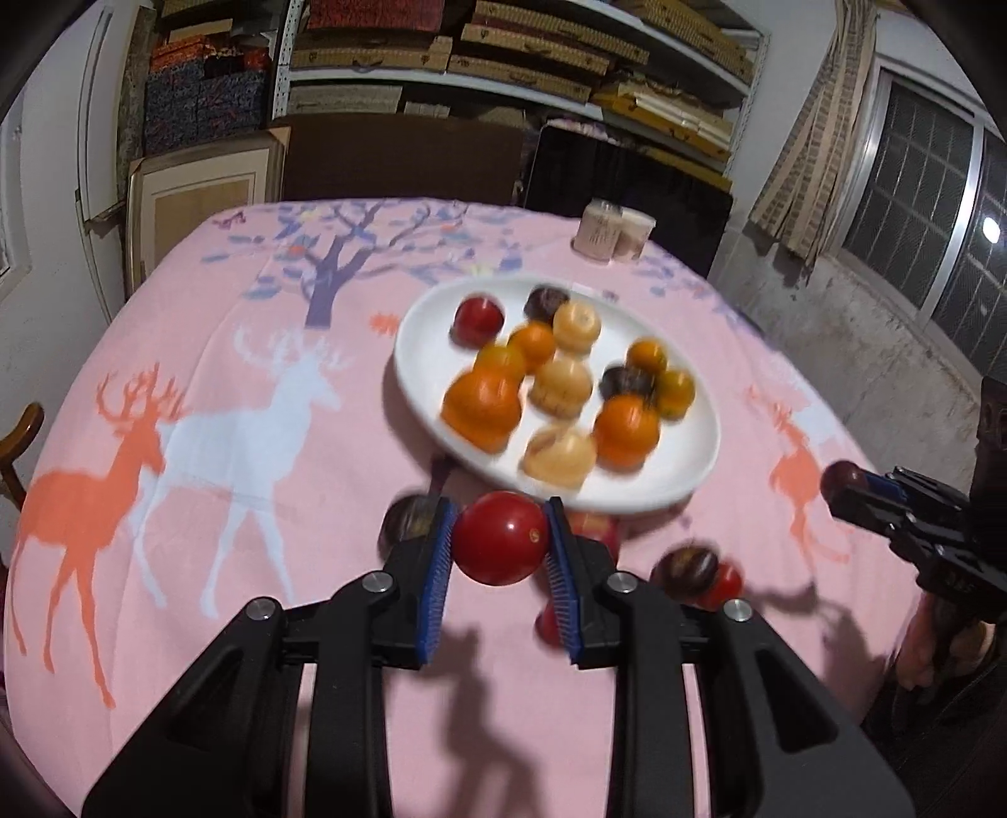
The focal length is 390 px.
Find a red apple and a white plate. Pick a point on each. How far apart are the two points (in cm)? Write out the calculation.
Red apple: pixel (477, 324), depth ≈ 29.0 cm
White plate: pixel (428, 362), depth ≈ 27.4 cm
Difference across the image ≈ 4.6 cm
Depth difference = 29.0 − 27.4 = 1.6 cm
Distance = √(difference across the image² + depth difference²) = √(4.6² + 1.6²) = 4.9 cm
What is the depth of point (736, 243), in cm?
147.6
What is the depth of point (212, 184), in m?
0.843
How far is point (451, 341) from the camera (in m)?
0.306
